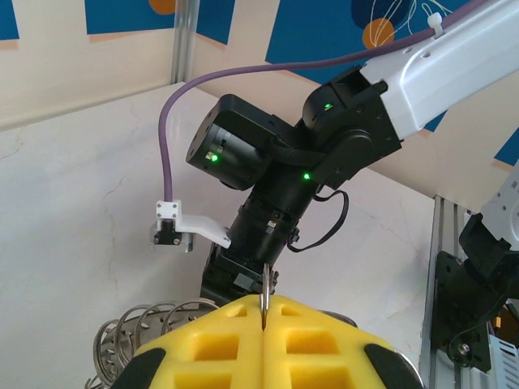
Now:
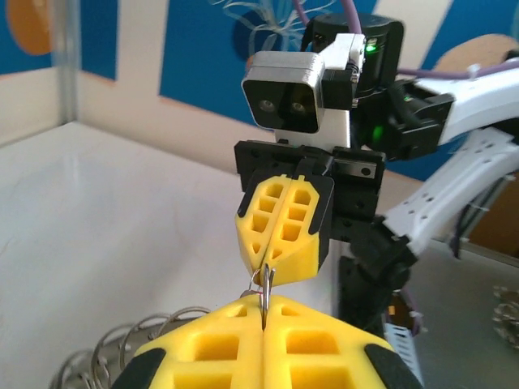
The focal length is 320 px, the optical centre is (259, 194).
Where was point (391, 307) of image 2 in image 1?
[497, 318]
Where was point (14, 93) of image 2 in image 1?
[139, 49]
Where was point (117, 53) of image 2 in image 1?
[232, 17]
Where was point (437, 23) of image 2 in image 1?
out of view
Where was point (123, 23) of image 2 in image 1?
out of view
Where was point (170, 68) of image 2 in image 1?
[281, 34]
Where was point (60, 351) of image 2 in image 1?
[158, 278]
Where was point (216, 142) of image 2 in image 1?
hidden
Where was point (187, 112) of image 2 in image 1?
[291, 81]
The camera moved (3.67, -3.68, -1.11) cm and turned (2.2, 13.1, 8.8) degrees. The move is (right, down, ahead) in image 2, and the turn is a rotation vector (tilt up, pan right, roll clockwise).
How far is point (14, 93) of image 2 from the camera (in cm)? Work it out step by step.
In image 1: (139, 49)
Lens distortion: small
With the camera's turn undone = (139, 49) rotated by (-2.2, -13.1, -8.8) degrees = (26, 74)
Shift in y = 74 − 93 = -19 px
Pixels from centre = 74 − 194 = -120 px
Depth = (focal length × move down − pixels from centre × move ahead) ÷ shift = (320 × (-3.68) − (-120) × (-1.11)) ÷ (-19) = (-1177.6 − 133.2) ÷ (-19) = -1310.8 ÷ (-19) = 69.0 cm
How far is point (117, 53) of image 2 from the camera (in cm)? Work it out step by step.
In image 1: (232, 17)
Lens distortion: small
With the camera's turn undone = (232, 17) rotated by (-2.2, -13.1, -8.8) degrees = (130, 35)
Shift in y = 35 − 53 = -18 px
Pixels from centre = 35 − 194 = -159 px
Depth = (focal length × move down − pixels from centre × move ahead) ÷ shift = (320 × (-3.68) − (-159) × (-1.11)) ÷ (-18) = (-1177.6 − 176.49) ÷ (-18) = -1354.09 ÷ (-18) = 75.2 cm
